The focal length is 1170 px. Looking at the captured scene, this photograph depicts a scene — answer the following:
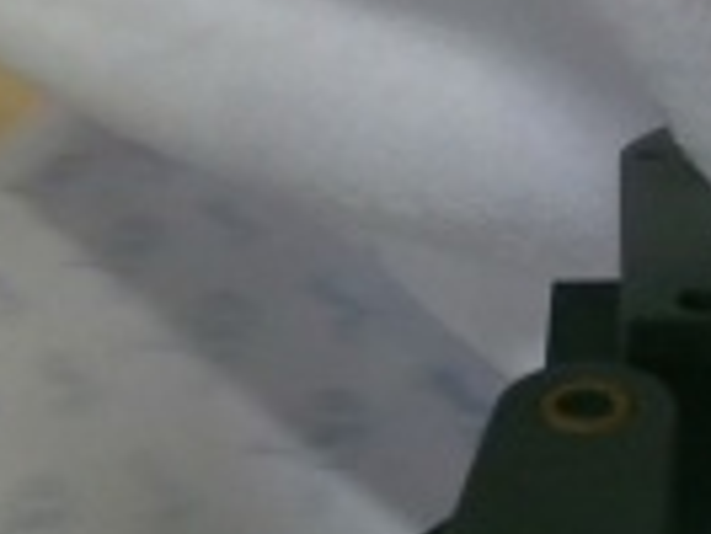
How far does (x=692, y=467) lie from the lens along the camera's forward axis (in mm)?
78

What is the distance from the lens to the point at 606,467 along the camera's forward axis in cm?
6.5

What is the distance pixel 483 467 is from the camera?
0.066 m

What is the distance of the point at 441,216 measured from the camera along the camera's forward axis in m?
0.164

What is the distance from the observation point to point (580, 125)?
0.462 feet

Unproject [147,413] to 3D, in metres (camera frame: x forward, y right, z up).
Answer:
(0.302, -0.047, -0.034)

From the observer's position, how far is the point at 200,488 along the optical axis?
278 millimetres

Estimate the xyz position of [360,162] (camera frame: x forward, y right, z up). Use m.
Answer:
(0.172, 0.001, 0.015)

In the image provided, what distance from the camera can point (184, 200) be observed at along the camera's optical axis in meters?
0.344

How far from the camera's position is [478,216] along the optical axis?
0.520ft

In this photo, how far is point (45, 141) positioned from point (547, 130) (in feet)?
0.914

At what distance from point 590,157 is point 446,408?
123 millimetres

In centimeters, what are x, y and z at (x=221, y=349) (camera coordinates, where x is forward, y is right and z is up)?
(30.1, -3.0, -1.9)

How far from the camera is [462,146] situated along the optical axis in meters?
0.159
